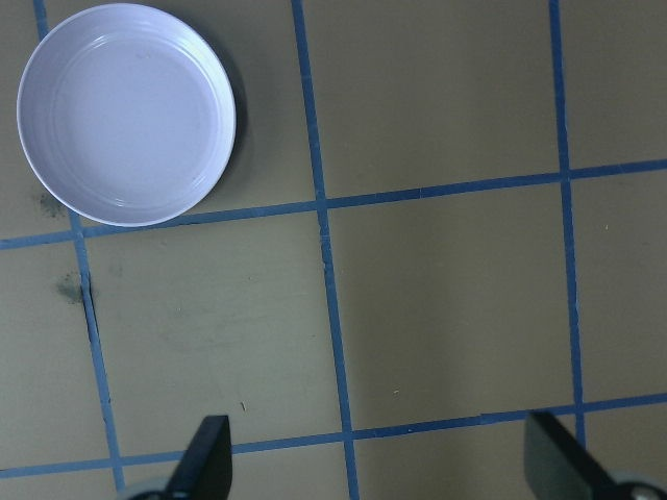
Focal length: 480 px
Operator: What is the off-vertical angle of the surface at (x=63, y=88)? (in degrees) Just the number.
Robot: 68
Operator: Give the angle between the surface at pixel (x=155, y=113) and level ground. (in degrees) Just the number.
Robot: 0
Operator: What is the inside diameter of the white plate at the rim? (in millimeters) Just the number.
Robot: 187
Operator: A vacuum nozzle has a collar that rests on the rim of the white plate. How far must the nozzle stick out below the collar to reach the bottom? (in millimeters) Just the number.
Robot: 23
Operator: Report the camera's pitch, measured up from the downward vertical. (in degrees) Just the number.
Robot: 6
